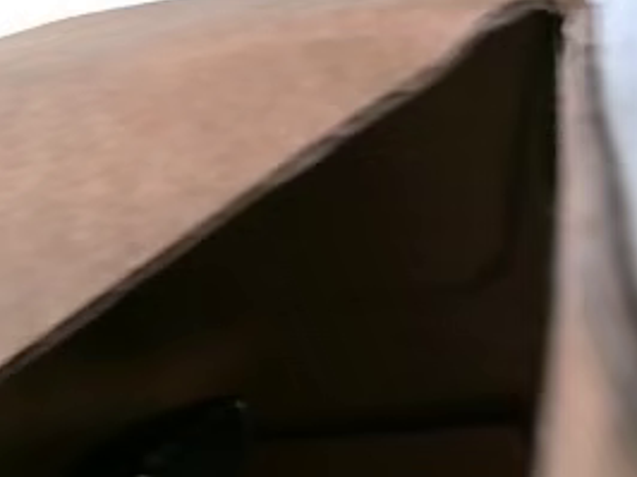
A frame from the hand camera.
[request] Find the depth of the box located at (x=22, y=305). I need it in inches. Use a full sentence.
[reply] In this image, the depth of the box located at (x=22, y=305) is roughly 2.3 inches.
[request] Estimate the distance between the camera and pixel (x=199, y=216). I need it in inches. Use a full sentence.
[reply] From where the picture was taken, pixel (x=199, y=216) is about 2.3 inches away.
[request] dist pixel (x=27, y=200) to the box located at (x=22, y=305) in inches? Use a full sentence.
[reply] Between pixel (x=27, y=200) and the box located at (x=22, y=305), the distance is 0.3 inches.
[request] If I'm looking through this camera, how far away is pixel (x=228, y=192) in inches? Tell me briefly.
[reply] Pixel (x=228, y=192) sits 2.4 inches from the camera.
[request] I'd like the distance from the camera to pixel (x=125, y=171). I need it in inches. Tell me briefly.
[reply] Measured from the camera, pixel (x=125, y=171) is 2.4 inches away.
[request] please estimate depth for pixel (x=89, y=286)
I need it in inches. Tell me briefly.
[reply] Pixel (x=89, y=286) appears at a camera distance of 2.3 inches.
[request] I'd like the distance from the camera to pixel (x=338, y=106). I need it in inches. Tell me briefly.
[reply] The photo places pixel (x=338, y=106) at a depth of 2.4 inches.
[request] Could you estimate how far pixel (x=243, y=116) is from the camera in inches? Tell me briefly.
[reply] Pixel (x=243, y=116) is at a depth of 2.4 inches.
